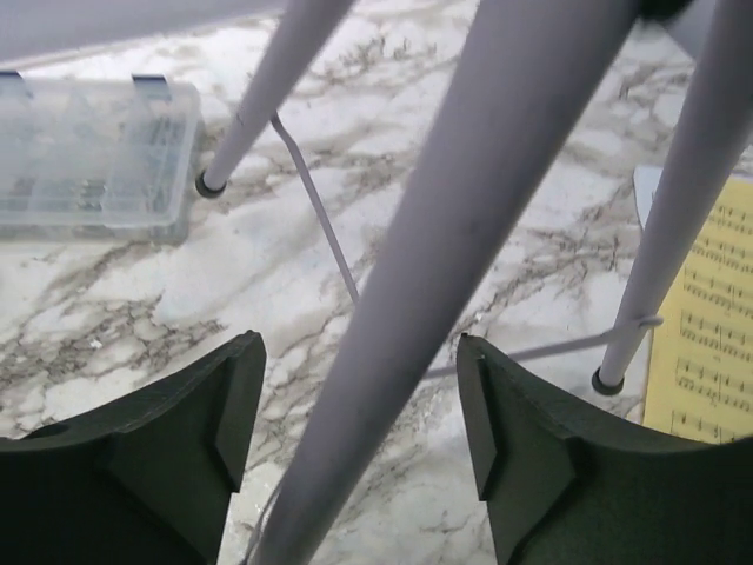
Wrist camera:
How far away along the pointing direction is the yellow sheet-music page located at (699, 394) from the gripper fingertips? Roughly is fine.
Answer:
74 millimetres
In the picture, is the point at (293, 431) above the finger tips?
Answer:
no
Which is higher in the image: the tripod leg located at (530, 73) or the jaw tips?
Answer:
the tripod leg located at (530, 73)
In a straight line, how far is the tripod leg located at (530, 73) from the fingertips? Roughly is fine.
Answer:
100 millimetres
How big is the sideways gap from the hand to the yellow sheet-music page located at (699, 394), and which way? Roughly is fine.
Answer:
right by 242 millimetres
